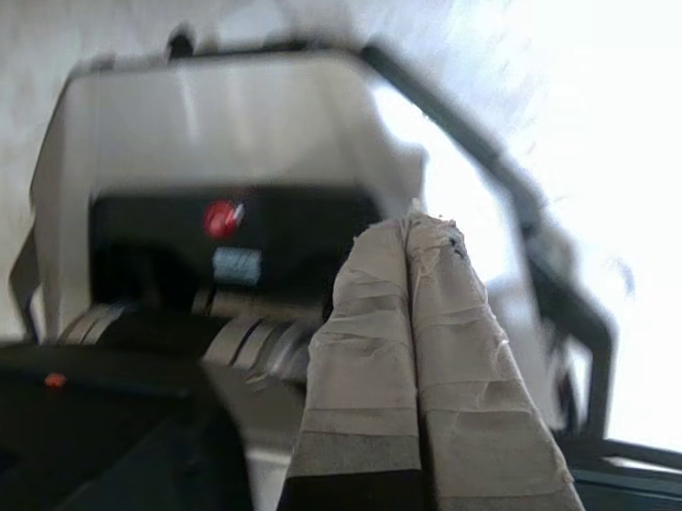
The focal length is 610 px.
Q1. Depth-wise, which is further back, the spot at (514,72) or the spot at (198,234)?
A1. The spot at (514,72)

Q2. From this vantage point, how far off is the spot at (54,301)? I need it in mm. A rough figure will do.
A2. 572 millimeters

Q3. How far is the spot at (271,222) from me, looking through this camera? I need it in mm. A rough figure will do.
A3. 484 millimeters

Q4. When you look at this photo, can you tell me which of the two, the spot at (568,363) or the spot at (584,148), is positioned farther away from the camera that took it?
A4. The spot at (584,148)

Q5. In this photo, does the spot at (544,338) lie less than 270 millimeters from the point the shot was taken from? True or false?
A5. False

Q6. Estimate the distance that separates the spot at (271,222) and the spot at (584,148). I need it in mm. A rough figure will do.
A6. 344 millimeters

